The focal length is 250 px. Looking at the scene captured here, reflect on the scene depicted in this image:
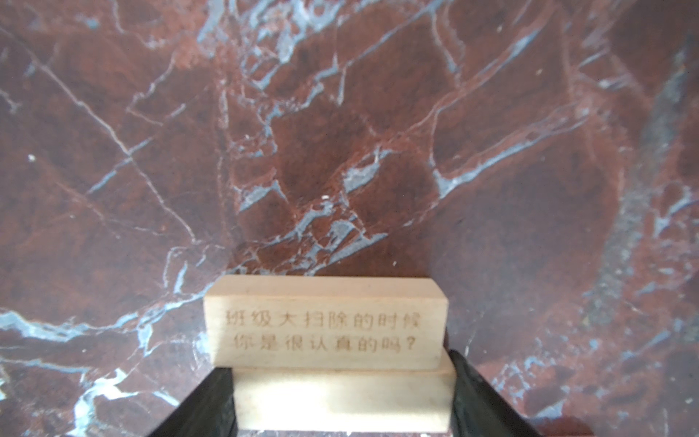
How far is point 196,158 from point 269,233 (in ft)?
0.10

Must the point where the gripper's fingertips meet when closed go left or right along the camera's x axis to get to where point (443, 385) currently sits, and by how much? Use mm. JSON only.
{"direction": "right", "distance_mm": 35}

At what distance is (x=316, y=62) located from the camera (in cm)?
7.3

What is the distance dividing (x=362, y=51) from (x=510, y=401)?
13.7 cm

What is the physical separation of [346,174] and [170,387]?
0.352ft

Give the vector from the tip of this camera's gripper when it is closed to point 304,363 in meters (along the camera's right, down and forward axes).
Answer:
(-0.011, -0.007, -0.015)

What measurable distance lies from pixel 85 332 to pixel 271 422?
79 millimetres

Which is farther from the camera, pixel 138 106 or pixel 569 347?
pixel 569 347

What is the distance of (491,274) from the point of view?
8.9 cm

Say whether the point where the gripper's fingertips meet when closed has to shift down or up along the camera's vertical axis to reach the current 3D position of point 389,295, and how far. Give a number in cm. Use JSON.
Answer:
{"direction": "up", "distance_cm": 2.9}

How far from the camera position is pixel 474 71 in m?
0.07

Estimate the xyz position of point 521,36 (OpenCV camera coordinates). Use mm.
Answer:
(52, -50, 71)

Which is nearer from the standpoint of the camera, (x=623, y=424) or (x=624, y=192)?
(x=624, y=192)

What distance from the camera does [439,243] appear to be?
8.6 centimetres

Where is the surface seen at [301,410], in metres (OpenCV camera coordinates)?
(-0.013, 0.060, 0.083)

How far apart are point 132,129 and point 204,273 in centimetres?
4.9

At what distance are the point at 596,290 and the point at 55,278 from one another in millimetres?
198

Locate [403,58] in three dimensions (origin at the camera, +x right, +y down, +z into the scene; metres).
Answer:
(0.019, -0.045, 0.073)

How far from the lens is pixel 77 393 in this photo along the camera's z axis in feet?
0.33

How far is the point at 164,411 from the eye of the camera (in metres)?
0.10

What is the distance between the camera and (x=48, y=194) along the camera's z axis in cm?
8.2

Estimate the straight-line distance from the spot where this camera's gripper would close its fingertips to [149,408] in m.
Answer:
0.08

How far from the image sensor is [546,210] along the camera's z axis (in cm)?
8.4

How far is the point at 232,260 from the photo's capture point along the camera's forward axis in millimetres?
87

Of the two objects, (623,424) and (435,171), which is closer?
(435,171)
